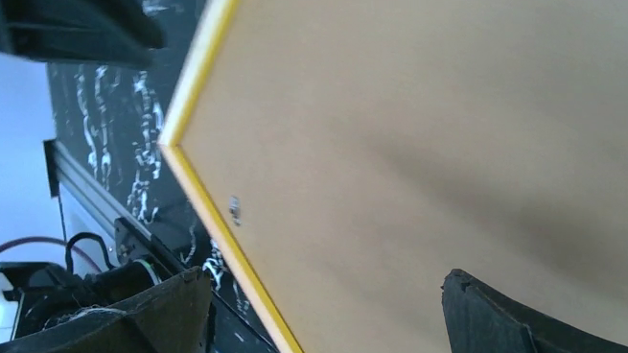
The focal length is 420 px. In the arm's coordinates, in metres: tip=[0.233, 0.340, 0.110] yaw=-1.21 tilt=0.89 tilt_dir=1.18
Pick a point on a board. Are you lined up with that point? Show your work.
Board: pixel (495, 134)
Spot straight below the gripper: (440, 223)
Gap right in the image ≈ 0.022 m
Gap up in the image ≈ 0.045 m
Image right, in the arm's axes = (cos(yaw), sin(yaw)) = (cos(-1.21), sin(-1.21)) = (0.353, -0.936)
Image up, in the arm's axes = (-sin(yaw), cos(yaw)) = (0.936, 0.353)
Move = gap right × image right + gap up × image up = 0.022 × (0.353, -0.936) + 0.045 × (0.936, 0.353) = (0.050, -0.005) m
Target = tip + move = (0.233, 0.340) + (0.050, -0.005) = (0.283, 0.335) m
Length of the move = √(0.050² + (-0.005)²) = 0.050 m
Lined up (within 0.02 m)? 0.050 ≥ 0.02, so no
